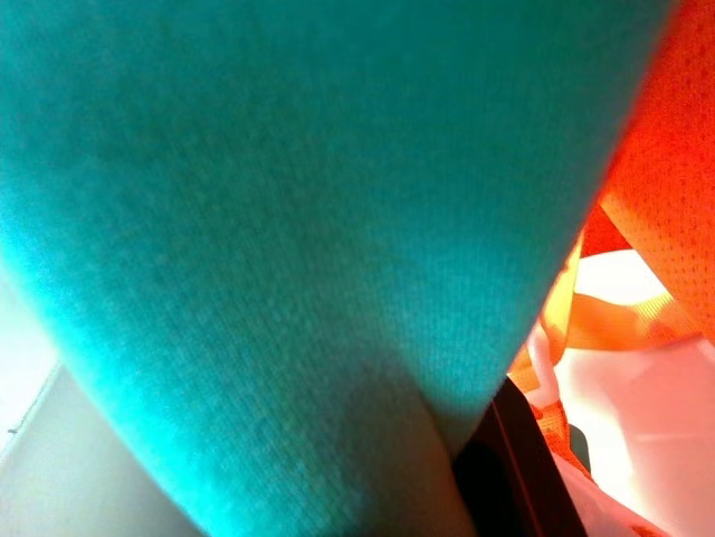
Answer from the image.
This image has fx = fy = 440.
What is the depth value of point (486, 364) (millimeters)? Tell me briefly.
Judging by eye, point (486, 364) is 60 millimeters from the camera.
distance from point (475, 380) to point (497, 375) (millimeters)? Answer in a sentence.
The segment joining point (475, 380) and point (497, 375) has a length of 4 millimeters.
how far is it point (397, 375) to point (507, 339)
(in millimeters) Answer in a sentence.
Taking depth into account, point (397, 375) and point (507, 339) are 17 millimeters apart.
